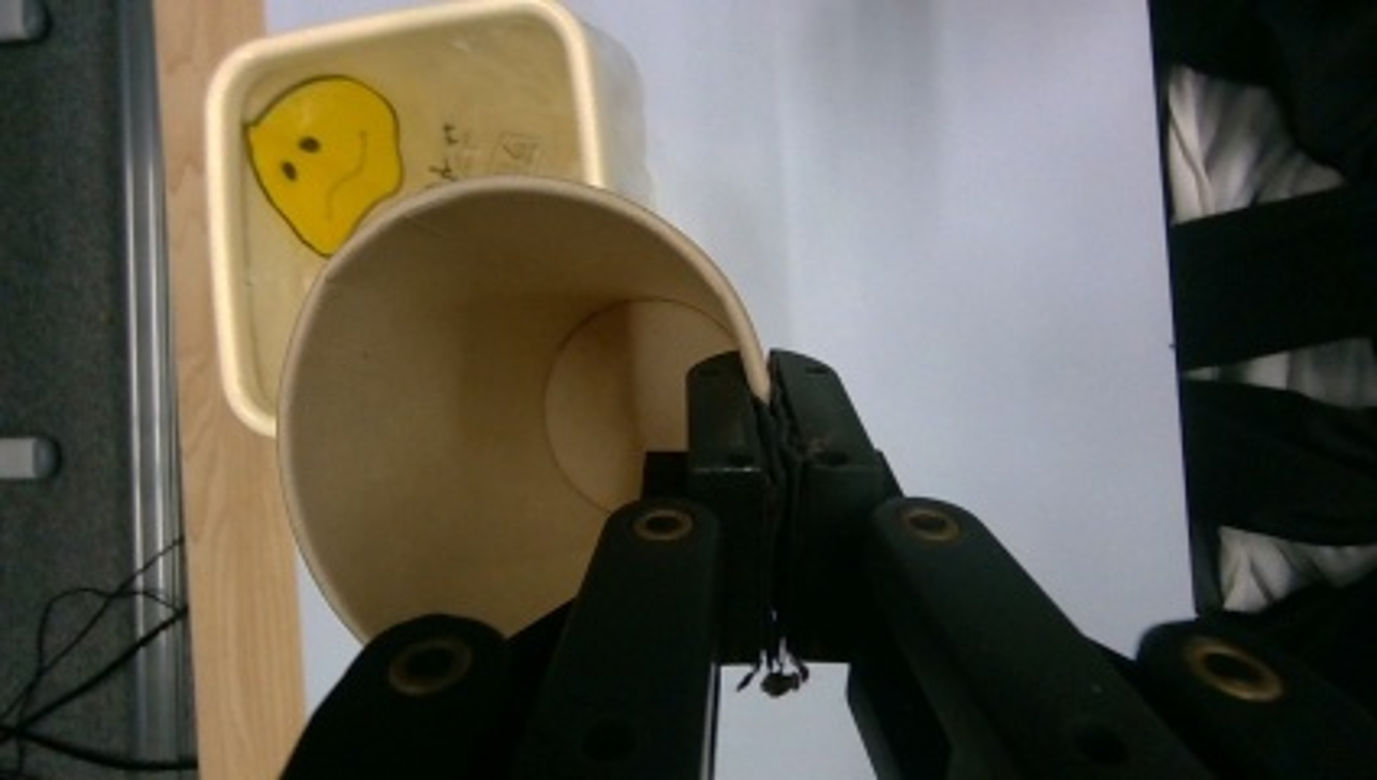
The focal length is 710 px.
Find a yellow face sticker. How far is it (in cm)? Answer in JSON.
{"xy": [323, 138], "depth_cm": 30.6}
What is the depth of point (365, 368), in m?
0.129
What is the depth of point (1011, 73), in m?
0.366
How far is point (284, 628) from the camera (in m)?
0.450
